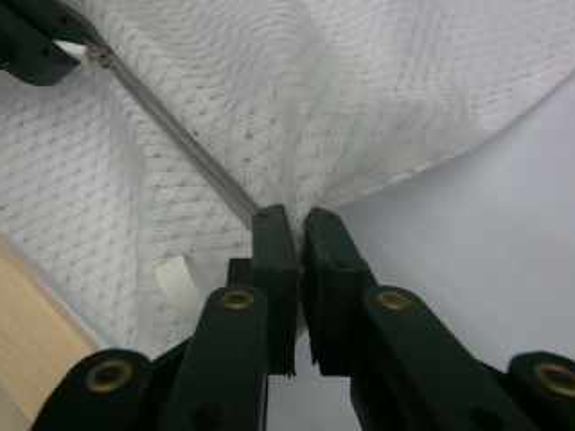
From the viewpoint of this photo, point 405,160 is 165 mm away.
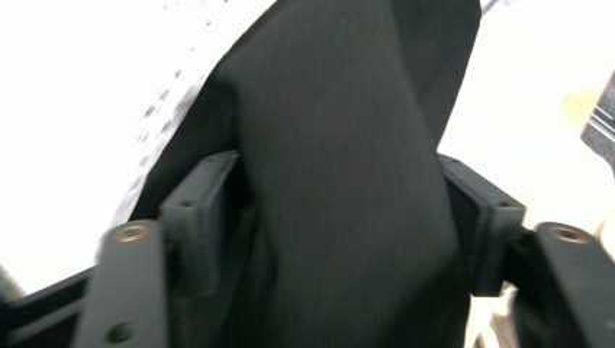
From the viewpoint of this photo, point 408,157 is 83 mm away.
